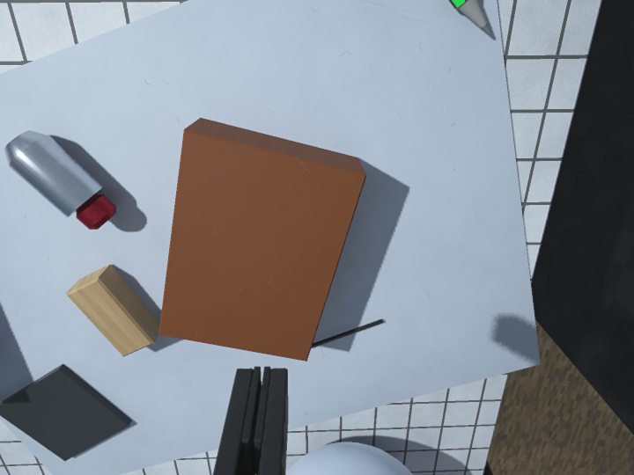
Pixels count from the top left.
Q: Tell which is farther away: the block @ (114, 310) or the tile @ (63, 413). Answer in JSON.
A: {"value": "tile"}
Q: The tile @ (63, 413) is how far from the plug @ (59, 179), in inches? Answer in JSON.
A: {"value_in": 7.3}
Q: Let me know the depth of the box @ (255, 238). Measure in inches. Answer in JSON.
A: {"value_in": 8.1}
Q: Find out if the spot at (460, 118) is farther than 14 inches from the camera
Answer in JSON.
A: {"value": false}
Q: quick check: the spot at (62, 105) or the spot at (496, 455) closer to cam? Answer in JSON.
A: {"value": "spot at (62, 105)"}
Q: Checking: how far is the spot at (496, 455) from the box @ (255, 238), in inches? Answer in JSON.
A: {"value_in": 77.1}
Q: The spot at (460, 118) is how far from the block @ (114, 310), in inches? Answer in JSON.
A: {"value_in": 8.8}
